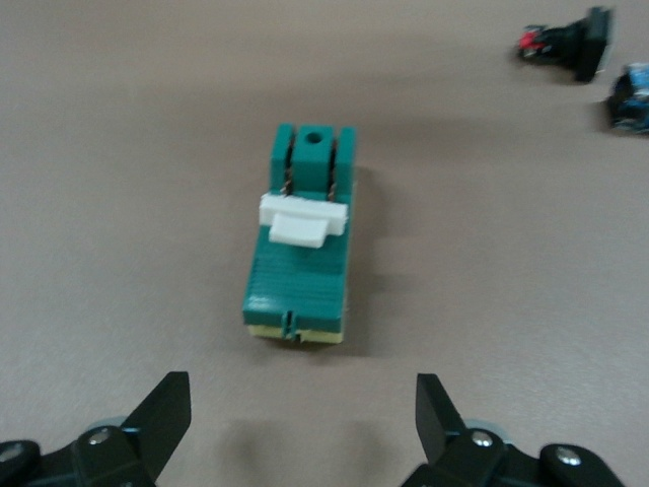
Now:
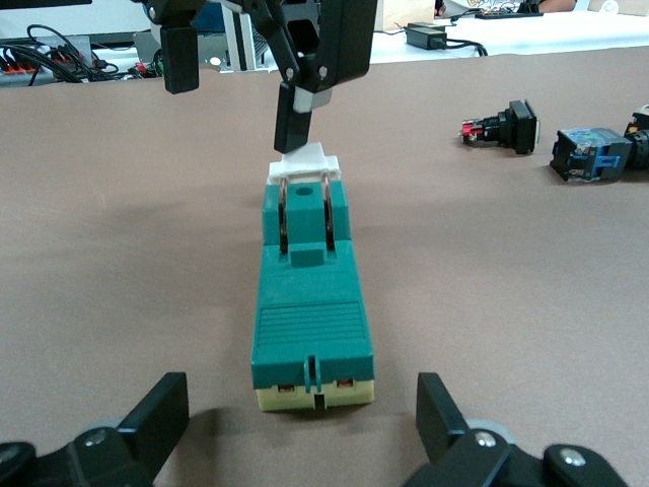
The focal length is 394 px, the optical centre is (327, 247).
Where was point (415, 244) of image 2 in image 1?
[423, 187]
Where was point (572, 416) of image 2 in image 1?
[500, 383]
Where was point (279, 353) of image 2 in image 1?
[265, 303]
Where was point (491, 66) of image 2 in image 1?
out of view
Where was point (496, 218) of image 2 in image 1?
[515, 168]
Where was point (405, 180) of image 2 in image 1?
[436, 102]
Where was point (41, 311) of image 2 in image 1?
[81, 212]
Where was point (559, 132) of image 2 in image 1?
[627, 67]
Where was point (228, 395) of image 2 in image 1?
[228, 316]
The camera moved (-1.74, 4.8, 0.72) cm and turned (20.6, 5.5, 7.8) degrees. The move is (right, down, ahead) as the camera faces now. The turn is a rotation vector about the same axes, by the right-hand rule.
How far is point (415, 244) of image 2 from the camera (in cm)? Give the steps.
Match in image 1: (423, 187)
Lens distortion: small
Corrected for the turn = (423, 187) rotated by (-20.6, -5.5, -7.8) degrees = (385, 320)
Disparity in y = 320 - 244 = 76 px
Pixels from centre = 320 - 247 = 73 px
Depth = (focal length × move down - pixels from centre × move ahead) / disparity = (394 × 4.8 - 73 × 0.72) / 76 = (1891.2 - 52.56) / 76 = 1838.64 / 76 = 24.2 cm
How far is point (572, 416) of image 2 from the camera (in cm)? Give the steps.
Match in image 1: (500, 383)
Lens distortion: small
Corrected for the turn = (500, 383) rotated by (-20.6, -5.5, -7.8) degrees = (516, 532)
Disparity in y = 532 - 416 = 116 px
Pixels from centre = 532 - 247 = 285 px
Depth = (focal length × move down - pixels from centre × move ahead) / disparity = (394 × 4.8 - 285 × 0.72) / 116 = (1891.2 - 205.2) / 116 = 1686 / 116 = 14.5 cm
